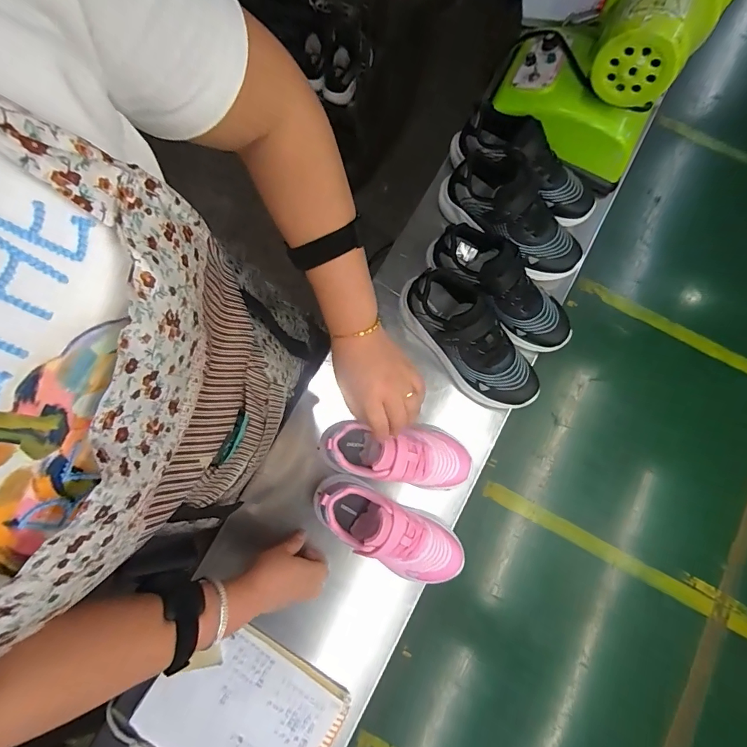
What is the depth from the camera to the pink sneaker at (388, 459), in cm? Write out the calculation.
Edges: (319, 439), (471, 465)
Physical span across the view ≈ 19.3 cm
Span in the image = √((471 - 319)² + (465 - 439)²) = 154 px
Focal length ≈ 410 px
Depth = focal length · physical span / span in the image = 410 · 19.3 / 154 = 51.4 cm
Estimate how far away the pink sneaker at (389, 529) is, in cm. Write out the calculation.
Edges: (313, 495), (462, 570)
Physical span across the view ≈ 20.3 cm
Span in the image = √((462 - 313)² + (570 - 495)²) = 167 px
Depth = focal length · physical span / span in the image = 410 · 20.3 / 167 = 49.8 cm
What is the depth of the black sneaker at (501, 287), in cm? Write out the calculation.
Edges: (444, 230), (568, 342)
Physical span across the view ≈ 23.2 cm
Span in the image = √((568 - 444)² + (342 - 230)²) = 167 px
Depth = focal length · physical span / span in the image = 410 · 23.2 / 167 = 57.0 cm
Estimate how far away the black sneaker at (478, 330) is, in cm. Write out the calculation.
Edges: (416, 276), (524, 406)
Physical span across the view ≈ 22.3 cm
Span in the image = √((524 - 416)² + (406 - 276)²) = 169 px
Depth = focal length · physical span / span in the image = 410 · 22.3 / 169 = 54.1 cm
